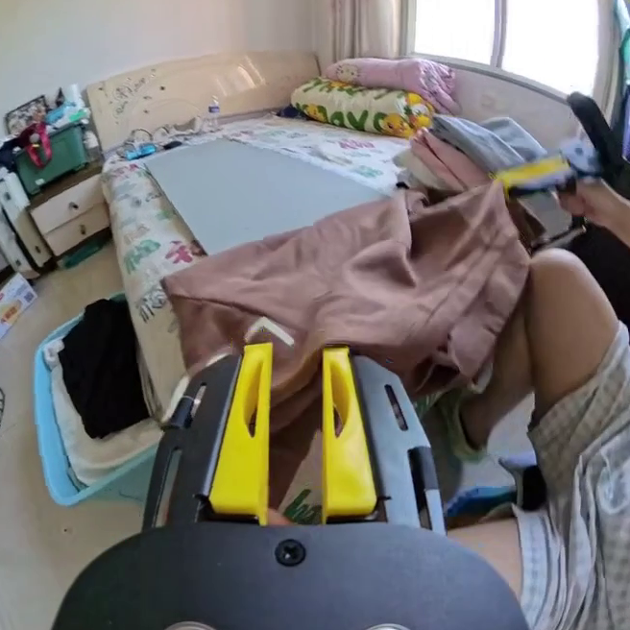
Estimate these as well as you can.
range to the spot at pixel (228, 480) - 6.0 cm
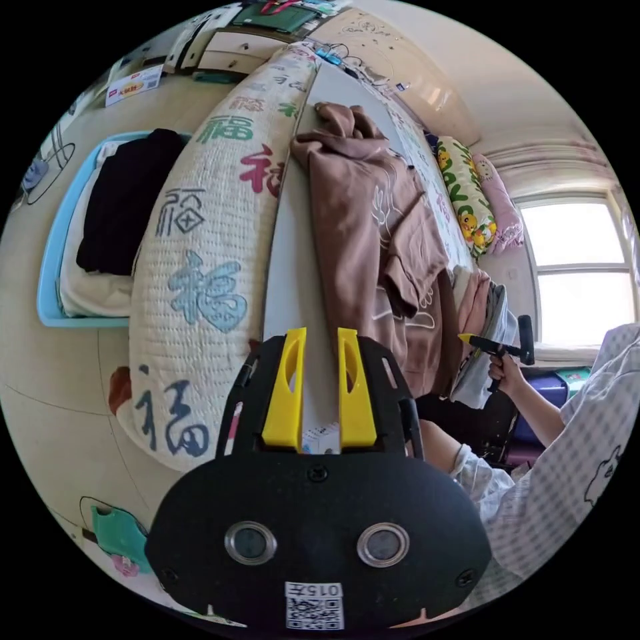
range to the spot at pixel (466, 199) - 78.4 cm
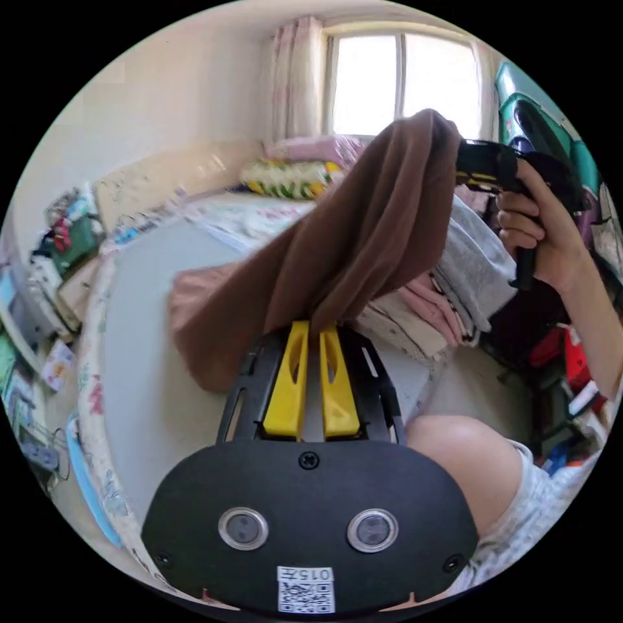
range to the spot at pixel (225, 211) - 79.6 cm
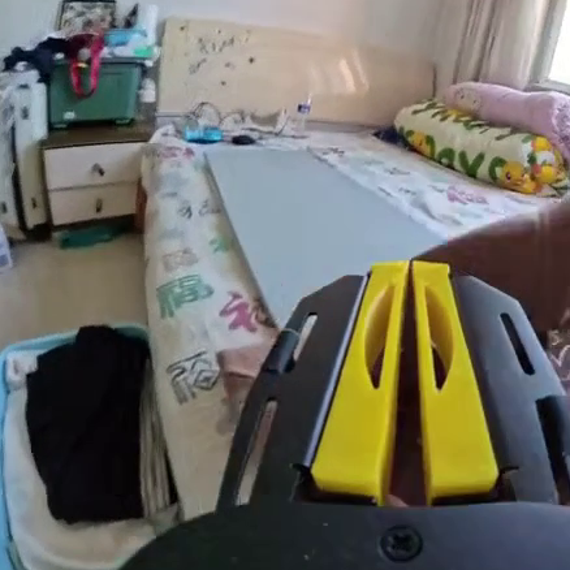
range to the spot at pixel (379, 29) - 190.5 cm
